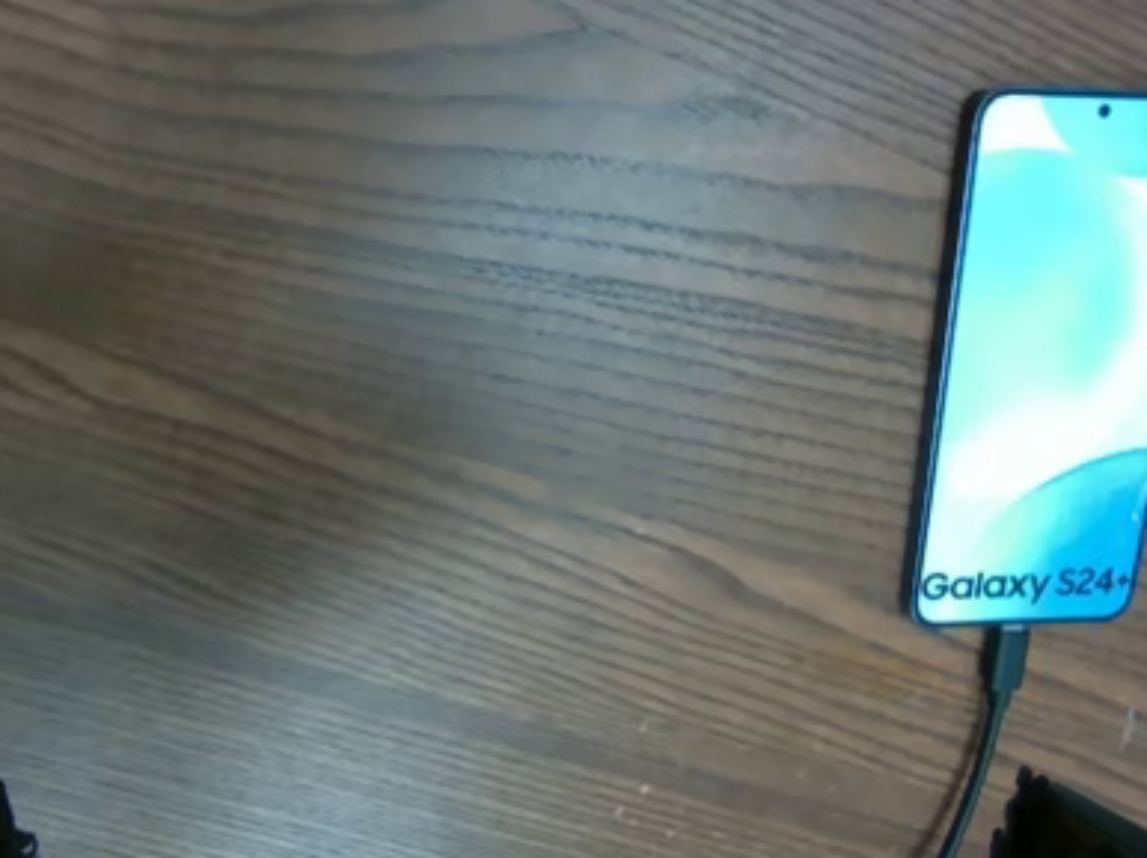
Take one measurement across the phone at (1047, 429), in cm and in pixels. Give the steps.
Real span ≈ 15.7 cm
Edge pixels: (1017, 622), (1101, 92)
Apparent span = √((1101 - 1017)² + (622 - 92)²) = 537 px
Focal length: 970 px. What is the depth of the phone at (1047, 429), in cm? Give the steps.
Distance from the camera = focal length × real span / apparent span = 970 × 15.7 / 537 = 28.4 cm
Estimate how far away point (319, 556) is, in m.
0.278
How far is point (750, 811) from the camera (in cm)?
31.9
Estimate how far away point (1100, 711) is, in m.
0.326
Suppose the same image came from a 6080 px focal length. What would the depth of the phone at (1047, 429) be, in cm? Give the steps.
Distance from the camera = focal length × real span / apparent span = 6080 × 15.7 / 537 = 177.8 cm
